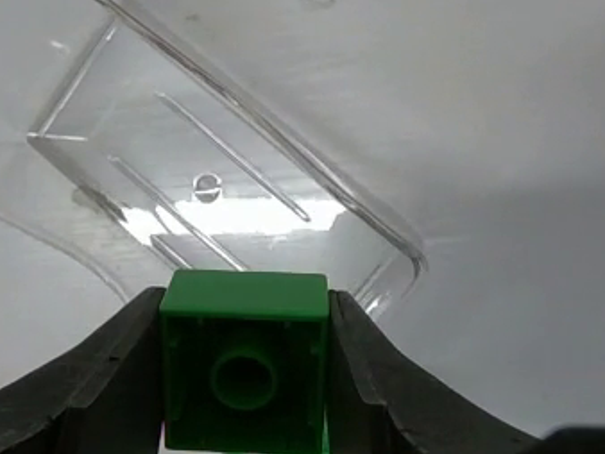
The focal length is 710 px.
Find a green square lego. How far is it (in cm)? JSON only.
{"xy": [244, 333], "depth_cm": 13.1}
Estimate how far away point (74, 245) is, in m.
0.29
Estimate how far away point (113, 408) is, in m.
0.10
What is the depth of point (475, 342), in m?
0.25
